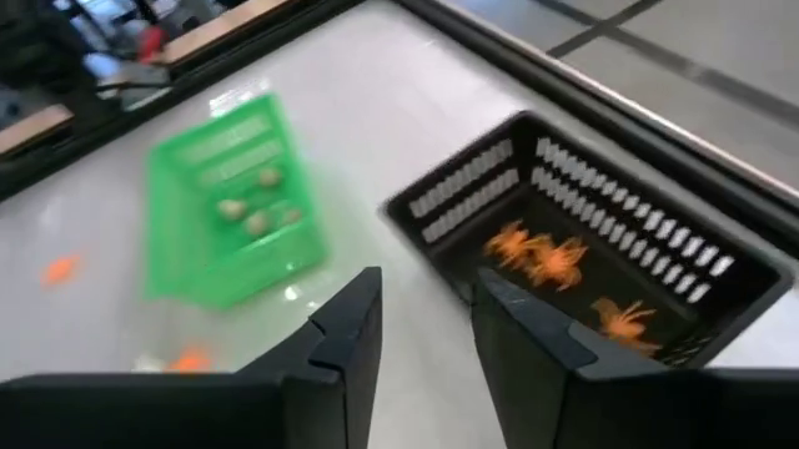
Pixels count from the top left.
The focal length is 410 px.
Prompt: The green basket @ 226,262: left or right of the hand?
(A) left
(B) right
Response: A

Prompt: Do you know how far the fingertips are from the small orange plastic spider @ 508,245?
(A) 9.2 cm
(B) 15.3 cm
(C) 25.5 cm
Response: B

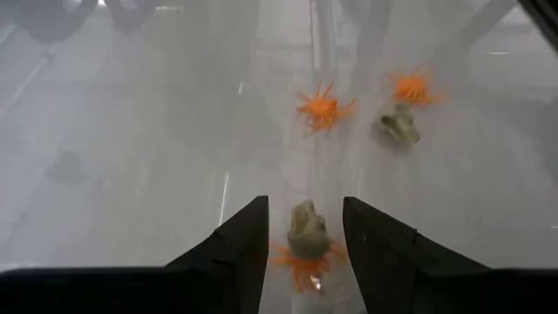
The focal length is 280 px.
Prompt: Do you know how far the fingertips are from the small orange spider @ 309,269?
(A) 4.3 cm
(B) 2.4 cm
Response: B

